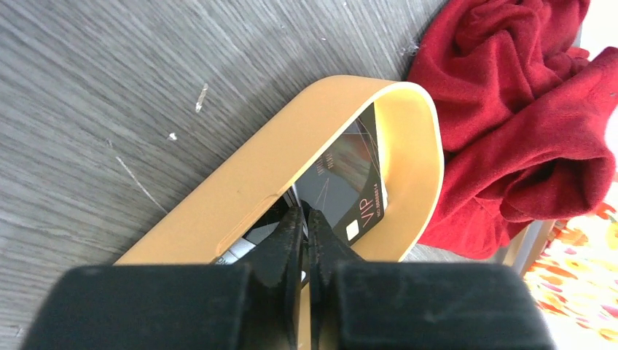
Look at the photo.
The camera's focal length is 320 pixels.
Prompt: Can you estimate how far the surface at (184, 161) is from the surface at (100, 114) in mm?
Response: 32 mm

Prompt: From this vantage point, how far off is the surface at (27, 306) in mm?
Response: 104 mm

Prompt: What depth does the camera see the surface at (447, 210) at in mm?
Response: 198 mm

